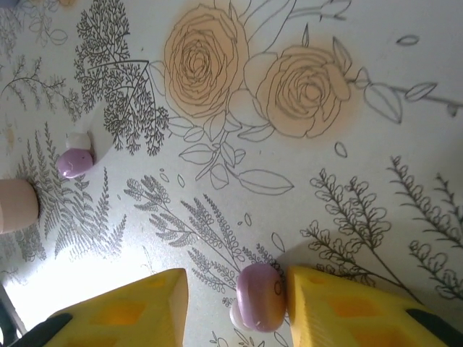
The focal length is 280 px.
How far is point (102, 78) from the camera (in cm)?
14.0
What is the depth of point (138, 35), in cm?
12.0
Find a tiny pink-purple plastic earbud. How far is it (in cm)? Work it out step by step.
Pixel: (74, 163)
Endpoints: (75, 133), (75, 176)
Size in pixels = 176 − 133 = 43 px
True size ≈ 2.3 cm
Depth = focal length × true size / size in pixels = 280 × 2.3 / 43 = 15.0 cm
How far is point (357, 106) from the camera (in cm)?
7.4
